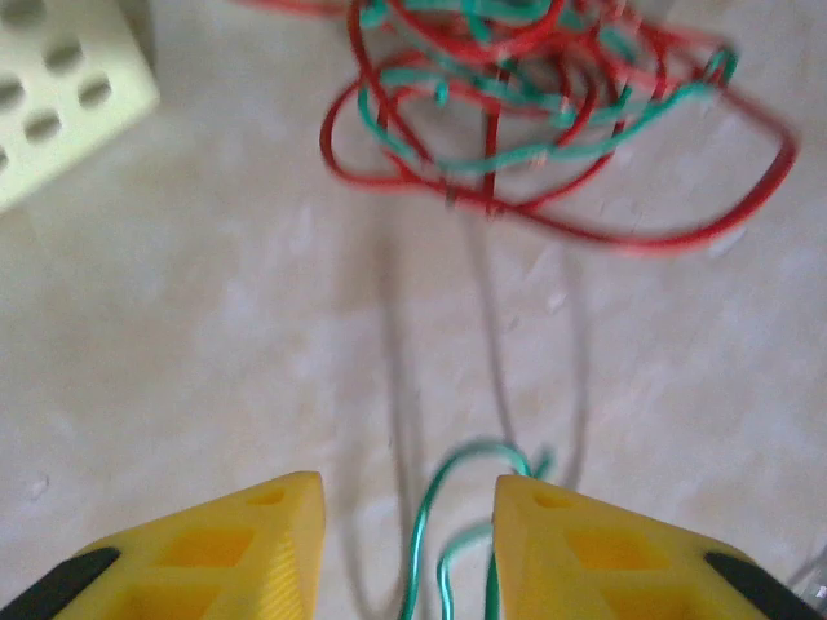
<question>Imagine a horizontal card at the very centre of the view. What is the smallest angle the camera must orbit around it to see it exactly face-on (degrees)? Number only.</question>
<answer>11</answer>
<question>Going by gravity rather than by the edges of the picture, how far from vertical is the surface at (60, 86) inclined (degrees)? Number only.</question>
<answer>1</answer>
